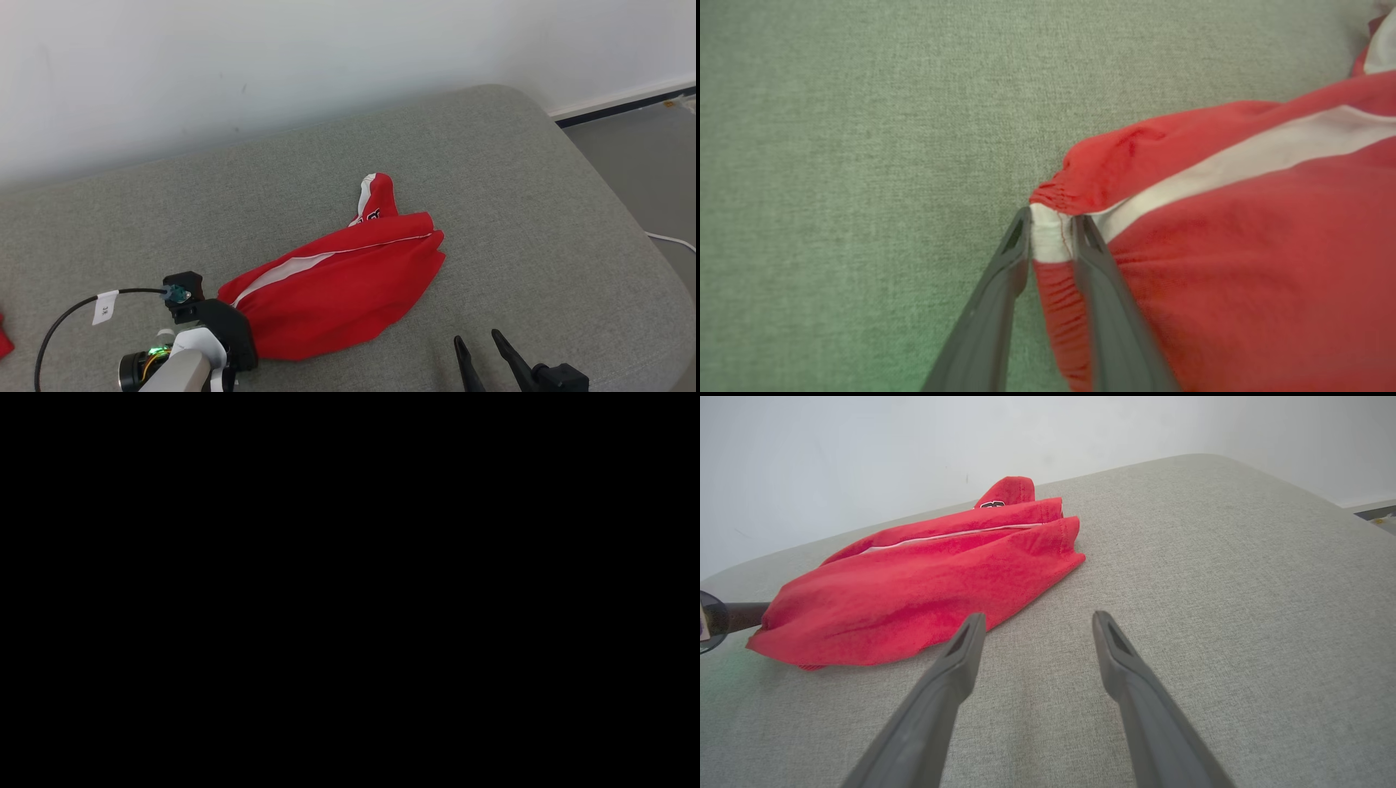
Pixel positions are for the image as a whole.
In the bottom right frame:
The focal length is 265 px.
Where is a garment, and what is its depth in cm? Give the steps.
Position in the image: (917, 575)
Edge pixels: (760, 654), (1078, 519)
Size in pixels = sqrt((1078 - 760)**2 + (654 - 519)**2) = 345 px
True size ~ 26.8 cm
Distance from the camera = focal length * true size / size in pixels = 265 * 26.8 / 345 = 20.6 cm
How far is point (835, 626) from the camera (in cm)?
18.4
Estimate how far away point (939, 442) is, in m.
0.527
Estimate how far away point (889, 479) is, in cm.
56.2
